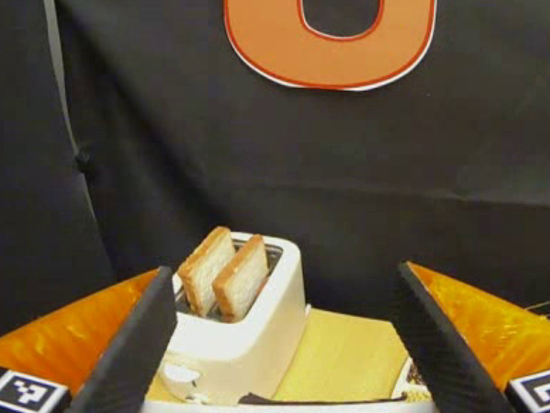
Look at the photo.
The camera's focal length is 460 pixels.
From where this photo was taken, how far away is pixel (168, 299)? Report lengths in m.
~0.156m
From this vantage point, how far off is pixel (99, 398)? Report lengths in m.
~0.090m
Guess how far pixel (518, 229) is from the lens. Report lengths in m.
~0.552m
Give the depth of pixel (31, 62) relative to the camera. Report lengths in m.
~0.532m
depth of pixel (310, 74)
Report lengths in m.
~0.511m
